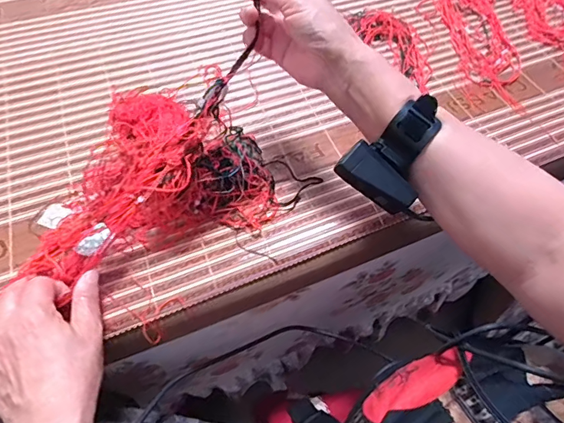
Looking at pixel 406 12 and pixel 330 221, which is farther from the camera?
pixel 406 12

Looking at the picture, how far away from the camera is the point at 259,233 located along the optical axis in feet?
1.48

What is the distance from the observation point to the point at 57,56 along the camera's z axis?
24.59 inches

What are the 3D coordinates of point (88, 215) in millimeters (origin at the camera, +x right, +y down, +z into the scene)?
(-194, 3, 465)

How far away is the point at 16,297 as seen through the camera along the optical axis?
0.38 metres

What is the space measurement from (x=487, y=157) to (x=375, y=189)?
0.308 feet

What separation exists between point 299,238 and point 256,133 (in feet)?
0.53

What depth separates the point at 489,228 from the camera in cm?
33.1

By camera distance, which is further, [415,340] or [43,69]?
[415,340]

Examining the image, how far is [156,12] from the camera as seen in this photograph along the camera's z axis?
27.03 inches

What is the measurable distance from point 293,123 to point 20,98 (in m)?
0.35

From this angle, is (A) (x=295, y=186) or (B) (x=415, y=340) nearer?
(A) (x=295, y=186)

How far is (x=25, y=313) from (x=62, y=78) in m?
0.36

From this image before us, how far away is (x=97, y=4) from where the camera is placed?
704 millimetres

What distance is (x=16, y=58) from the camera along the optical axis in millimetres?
629

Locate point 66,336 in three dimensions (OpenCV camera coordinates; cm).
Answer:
(-16.1, 9.4, 34.9)

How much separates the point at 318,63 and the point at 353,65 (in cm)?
3.2

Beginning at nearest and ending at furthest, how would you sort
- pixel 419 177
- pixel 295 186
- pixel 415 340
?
pixel 419 177 < pixel 295 186 < pixel 415 340

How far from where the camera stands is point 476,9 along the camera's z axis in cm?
64.9

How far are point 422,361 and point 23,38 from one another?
0.69 metres

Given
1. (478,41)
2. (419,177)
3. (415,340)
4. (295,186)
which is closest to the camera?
(419,177)

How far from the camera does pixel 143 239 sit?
0.46 metres

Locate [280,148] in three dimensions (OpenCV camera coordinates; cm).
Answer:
(0.2, -7.7, 52.1)
